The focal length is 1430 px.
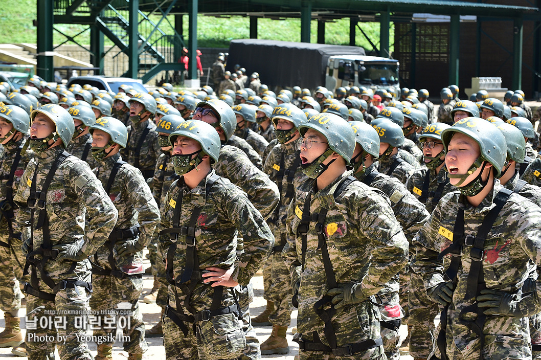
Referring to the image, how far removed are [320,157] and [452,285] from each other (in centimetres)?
124

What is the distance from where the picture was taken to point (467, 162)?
8877 millimetres

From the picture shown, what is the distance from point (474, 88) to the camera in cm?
7652

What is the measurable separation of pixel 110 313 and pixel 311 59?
1842 inches

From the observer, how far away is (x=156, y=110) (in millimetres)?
21920

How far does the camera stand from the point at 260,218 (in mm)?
10437

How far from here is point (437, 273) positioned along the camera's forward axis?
1012 centimetres

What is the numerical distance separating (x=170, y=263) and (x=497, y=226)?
9.58 feet

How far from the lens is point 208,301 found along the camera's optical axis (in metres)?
10.4

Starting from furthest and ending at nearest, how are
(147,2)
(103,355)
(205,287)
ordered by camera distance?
(147,2) → (103,355) → (205,287)

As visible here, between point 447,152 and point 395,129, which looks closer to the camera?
point 447,152

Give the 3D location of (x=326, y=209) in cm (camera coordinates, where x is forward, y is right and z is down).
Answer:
(947, 37, 20)

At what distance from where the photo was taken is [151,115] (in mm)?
22326

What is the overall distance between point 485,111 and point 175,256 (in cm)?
1506

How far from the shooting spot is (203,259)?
1051 cm

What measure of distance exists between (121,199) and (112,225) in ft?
8.22

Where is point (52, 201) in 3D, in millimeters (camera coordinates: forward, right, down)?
(12122, -1853, 185)

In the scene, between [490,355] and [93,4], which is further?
[93,4]

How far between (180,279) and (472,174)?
2643mm

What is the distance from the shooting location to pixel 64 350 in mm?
11833

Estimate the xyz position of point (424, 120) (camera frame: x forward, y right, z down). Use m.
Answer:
(22.69, 2.44, -0.95)

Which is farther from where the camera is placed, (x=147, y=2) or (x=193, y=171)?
(x=147, y=2)

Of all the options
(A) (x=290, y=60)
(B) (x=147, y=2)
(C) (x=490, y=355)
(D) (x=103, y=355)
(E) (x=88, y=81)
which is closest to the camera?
(C) (x=490, y=355)
